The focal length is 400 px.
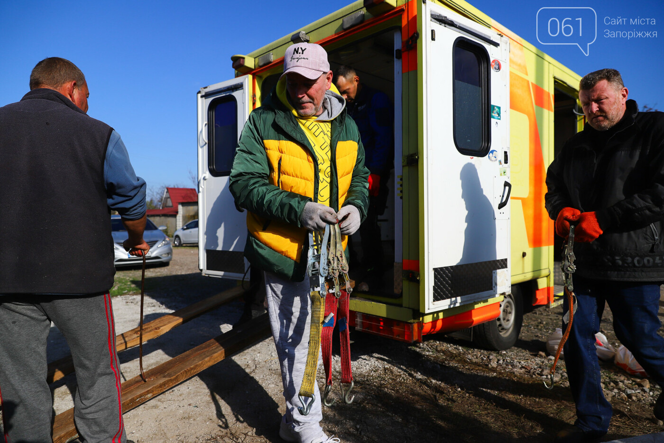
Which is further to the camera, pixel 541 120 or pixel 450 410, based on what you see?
pixel 541 120

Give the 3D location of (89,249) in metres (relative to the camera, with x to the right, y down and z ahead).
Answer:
(-1.06, 0.12, 1.76)

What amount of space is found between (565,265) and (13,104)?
2.82 metres

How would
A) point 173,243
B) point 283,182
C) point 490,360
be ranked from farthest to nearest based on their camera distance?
point 173,243, point 490,360, point 283,182

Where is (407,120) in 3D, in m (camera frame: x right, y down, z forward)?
(0.53, -0.70, 2.81)

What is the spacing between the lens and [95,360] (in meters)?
1.79

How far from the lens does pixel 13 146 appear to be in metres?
1.66

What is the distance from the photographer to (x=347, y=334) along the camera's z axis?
2.00 m

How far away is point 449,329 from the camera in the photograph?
302cm

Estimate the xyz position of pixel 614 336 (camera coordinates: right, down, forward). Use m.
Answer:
(3.11, 1.26, 4.45)

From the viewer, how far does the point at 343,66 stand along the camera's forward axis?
3777 mm

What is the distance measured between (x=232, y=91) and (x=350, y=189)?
7.49 feet

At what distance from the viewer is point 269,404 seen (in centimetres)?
285

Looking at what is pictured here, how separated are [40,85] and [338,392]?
2628 mm

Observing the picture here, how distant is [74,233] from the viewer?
5.63 feet

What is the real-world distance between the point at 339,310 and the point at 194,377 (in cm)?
197

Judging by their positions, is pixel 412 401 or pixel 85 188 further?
pixel 412 401

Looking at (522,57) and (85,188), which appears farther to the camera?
(522,57)

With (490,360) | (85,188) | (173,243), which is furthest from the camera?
(173,243)

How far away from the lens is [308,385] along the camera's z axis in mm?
1838

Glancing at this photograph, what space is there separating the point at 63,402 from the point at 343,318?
2.36m

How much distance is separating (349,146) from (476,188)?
126 cm

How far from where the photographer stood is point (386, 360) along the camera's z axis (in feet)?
12.0
